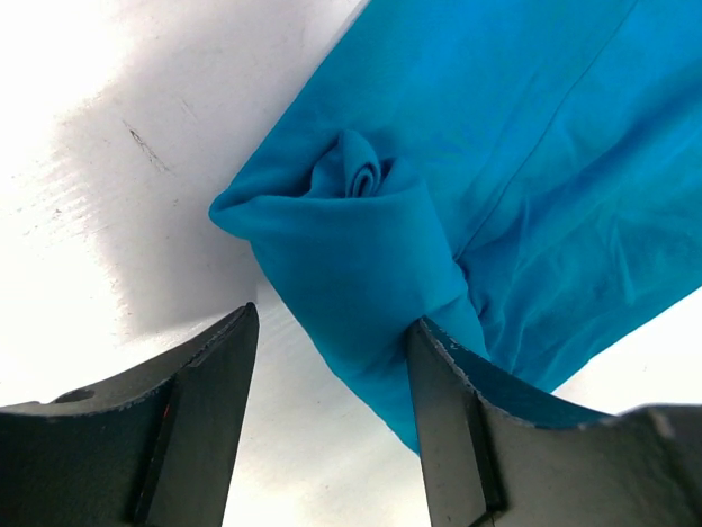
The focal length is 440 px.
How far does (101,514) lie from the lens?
6.2cm

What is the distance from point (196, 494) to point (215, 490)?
14mm

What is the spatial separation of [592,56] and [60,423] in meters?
0.196

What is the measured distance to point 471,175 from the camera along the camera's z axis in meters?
0.165

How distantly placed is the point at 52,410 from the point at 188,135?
88 mm

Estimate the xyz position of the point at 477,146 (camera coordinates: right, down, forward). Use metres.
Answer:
(0.046, -0.043, 0.161)

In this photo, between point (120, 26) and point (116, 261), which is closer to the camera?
point (120, 26)

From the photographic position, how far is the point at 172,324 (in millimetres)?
151

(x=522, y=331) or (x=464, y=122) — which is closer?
(x=464, y=122)

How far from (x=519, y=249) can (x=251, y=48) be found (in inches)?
4.95

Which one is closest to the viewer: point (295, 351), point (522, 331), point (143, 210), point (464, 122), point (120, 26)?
point (120, 26)

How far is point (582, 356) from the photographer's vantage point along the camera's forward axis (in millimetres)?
231

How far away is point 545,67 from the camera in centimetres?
15.9

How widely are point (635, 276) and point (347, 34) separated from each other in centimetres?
18.6

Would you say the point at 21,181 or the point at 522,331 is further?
the point at 522,331

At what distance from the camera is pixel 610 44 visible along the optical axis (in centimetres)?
16.7

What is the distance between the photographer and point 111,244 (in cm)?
13.2

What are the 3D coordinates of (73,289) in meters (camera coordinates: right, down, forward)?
(-0.085, 0.008, 0.133)

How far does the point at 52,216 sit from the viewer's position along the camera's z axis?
122mm

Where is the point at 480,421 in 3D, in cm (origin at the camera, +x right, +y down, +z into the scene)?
(2.0, 2.4, 6.8)

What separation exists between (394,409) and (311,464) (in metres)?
0.075

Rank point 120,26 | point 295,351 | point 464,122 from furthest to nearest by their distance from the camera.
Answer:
point 295,351
point 464,122
point 120,26

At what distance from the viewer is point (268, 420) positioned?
187mm
